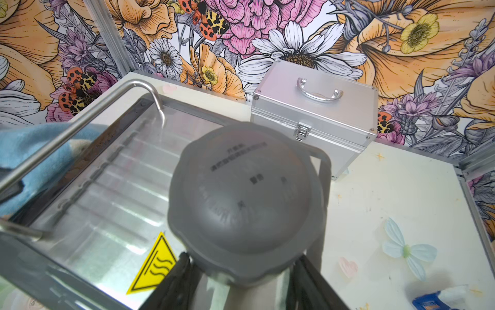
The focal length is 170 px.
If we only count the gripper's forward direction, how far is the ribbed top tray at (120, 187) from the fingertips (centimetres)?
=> The ribbed top tray at (120, 187) is 4.6 centimetres ahead.
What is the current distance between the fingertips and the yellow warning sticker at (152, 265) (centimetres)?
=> Looks like 5.7 centimetres.
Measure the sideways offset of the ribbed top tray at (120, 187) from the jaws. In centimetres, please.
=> Roughly 9.4 centimetres left for the ribbed top tray at (120, 187).
